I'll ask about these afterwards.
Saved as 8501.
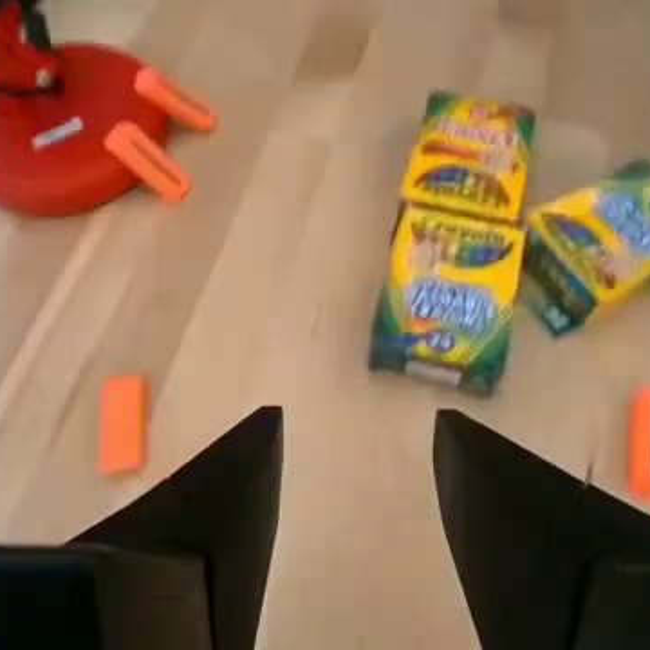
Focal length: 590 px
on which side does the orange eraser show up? left
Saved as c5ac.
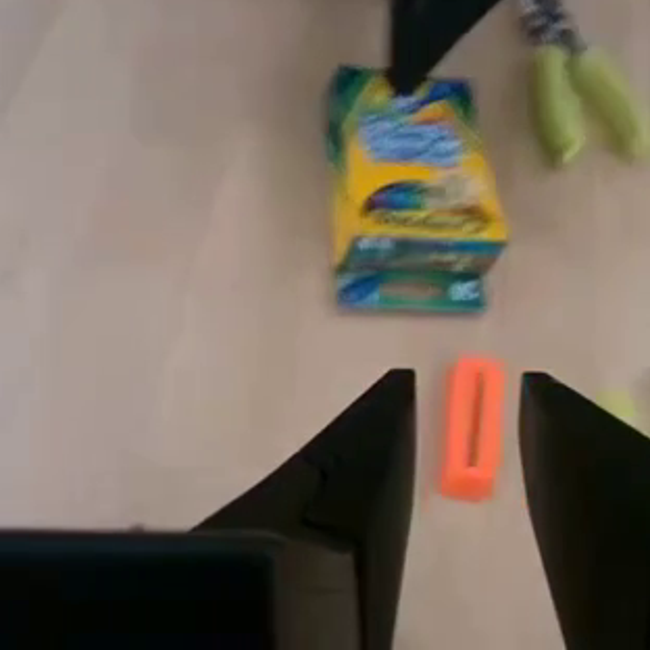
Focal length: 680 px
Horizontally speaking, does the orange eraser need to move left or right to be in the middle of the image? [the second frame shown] left
